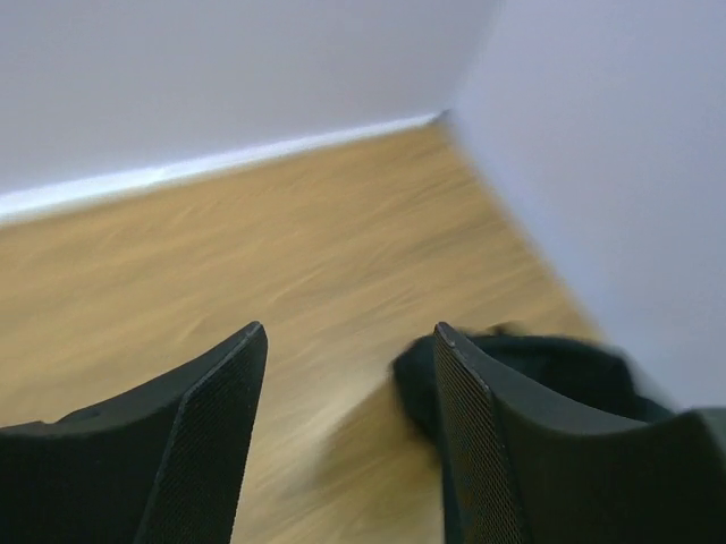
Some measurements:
Between point (x=225, y=214) and point (x=117, y=380), the object deeper in the scene is point (x=225, y=214).
Of the two, point (x=389, y=18) and point (x=528, y=440), the farther is point (x=389, y=18).
The distance from the camera to point (x=293, y=219) is 65.0 centimeters.
